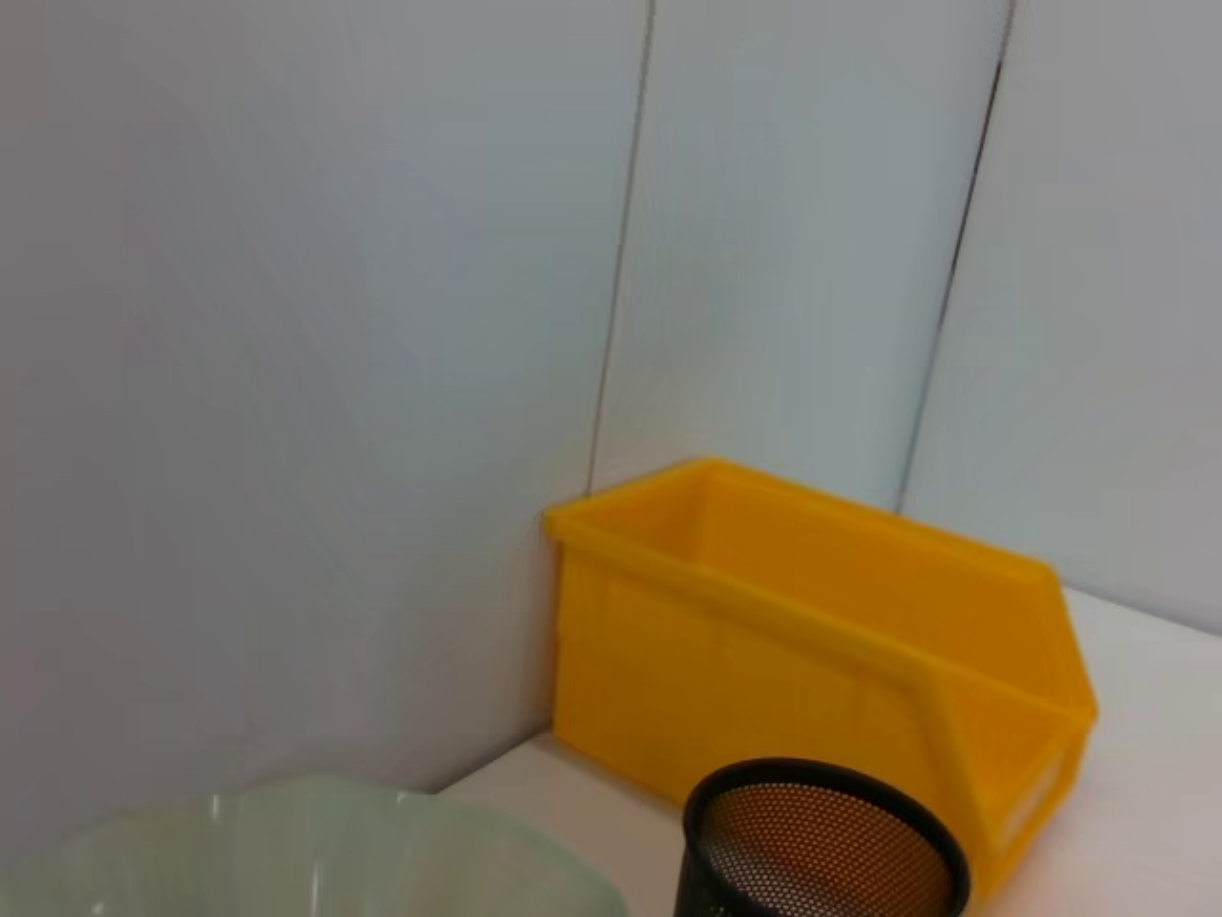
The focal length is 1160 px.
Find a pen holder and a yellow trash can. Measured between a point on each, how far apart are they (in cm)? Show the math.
Pen holder: at (821, 841), depth ≈ 38.3 cm
Yellow trash can: at (821, 652), depth ≈ 44.9 cm
Gap in the image plane ≈ 5.3 cm
Depth gap = 44.9 − 38.3 = 6.6 cm
Distance = √(gap in the image plane² + depth gap²) = √(5.3² + 6.6²) = 8.5 cm
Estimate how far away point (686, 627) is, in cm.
49.0
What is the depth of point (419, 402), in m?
0.44
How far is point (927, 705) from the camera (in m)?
0.42
